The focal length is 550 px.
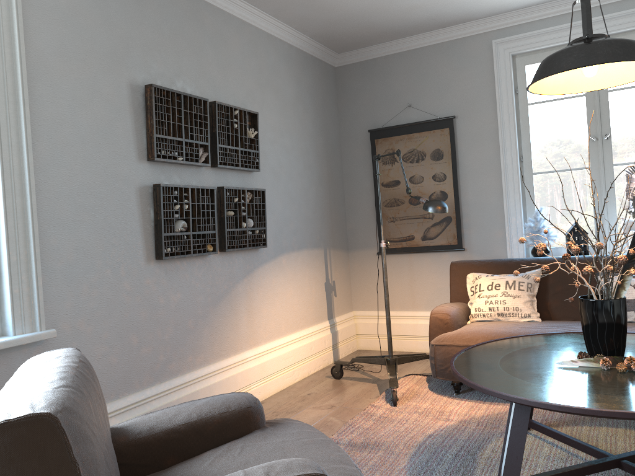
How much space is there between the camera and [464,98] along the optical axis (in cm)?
460

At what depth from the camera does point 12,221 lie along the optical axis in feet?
7.56

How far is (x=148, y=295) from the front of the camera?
2.96 metres

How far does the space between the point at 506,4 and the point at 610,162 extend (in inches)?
56.3

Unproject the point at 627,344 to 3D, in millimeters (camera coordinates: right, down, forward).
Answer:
(1444, 514, 2558)

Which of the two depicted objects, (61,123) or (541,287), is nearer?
(61,123)

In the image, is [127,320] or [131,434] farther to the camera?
[127,320]

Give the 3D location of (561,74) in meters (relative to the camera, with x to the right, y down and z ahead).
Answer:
(1.10, -0.72, 2.48)

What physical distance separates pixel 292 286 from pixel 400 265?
1.16m

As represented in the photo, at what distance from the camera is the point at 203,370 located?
328 centimetres

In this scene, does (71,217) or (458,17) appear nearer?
(71,217)

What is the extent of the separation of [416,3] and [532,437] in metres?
3.02

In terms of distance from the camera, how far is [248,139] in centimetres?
375

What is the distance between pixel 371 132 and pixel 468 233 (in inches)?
49.1

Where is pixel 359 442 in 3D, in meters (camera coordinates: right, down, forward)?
(0.21, 1.05, 2.77)

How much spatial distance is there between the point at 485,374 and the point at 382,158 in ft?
9.73

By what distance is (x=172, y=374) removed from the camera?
3.08 metres

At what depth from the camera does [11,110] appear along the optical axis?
7.64 feet

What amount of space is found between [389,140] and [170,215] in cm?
245

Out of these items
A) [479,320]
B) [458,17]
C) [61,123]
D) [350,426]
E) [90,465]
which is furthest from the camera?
[458,17]

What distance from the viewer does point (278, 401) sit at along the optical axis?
3.70 metres

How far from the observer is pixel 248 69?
3.91 metres

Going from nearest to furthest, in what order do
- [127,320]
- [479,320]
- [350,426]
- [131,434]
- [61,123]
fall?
[131,434] < [61,123] < [127,320] < [350,426] < [479,320]
